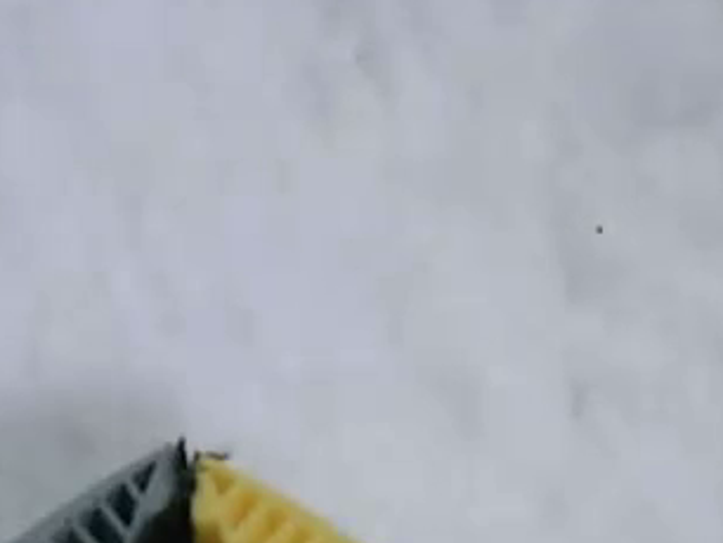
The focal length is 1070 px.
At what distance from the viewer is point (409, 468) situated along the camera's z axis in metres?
0.134

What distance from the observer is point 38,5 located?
0.136 meters

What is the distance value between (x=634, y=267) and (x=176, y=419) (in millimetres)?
60

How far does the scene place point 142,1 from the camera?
13.7 cm

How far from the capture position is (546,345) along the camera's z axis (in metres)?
0.137

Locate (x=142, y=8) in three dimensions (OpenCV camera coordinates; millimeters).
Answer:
(-28, -34, 137)

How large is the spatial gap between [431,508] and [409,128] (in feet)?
0.157

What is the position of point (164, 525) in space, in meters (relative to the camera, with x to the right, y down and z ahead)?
(-0.021, 0.027, 0.113)

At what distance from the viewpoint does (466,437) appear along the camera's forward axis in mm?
135

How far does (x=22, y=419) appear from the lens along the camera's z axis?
13.0 centimetres

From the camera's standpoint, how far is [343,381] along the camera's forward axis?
0.134m

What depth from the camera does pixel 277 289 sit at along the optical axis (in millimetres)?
135

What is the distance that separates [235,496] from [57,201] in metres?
0.045

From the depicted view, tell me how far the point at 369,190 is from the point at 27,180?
4.4 centimetres

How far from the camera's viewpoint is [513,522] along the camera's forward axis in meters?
0.134

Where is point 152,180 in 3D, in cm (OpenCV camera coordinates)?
(-2.7, -1.2, 13.5)

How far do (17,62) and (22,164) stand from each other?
1.3 centimetres
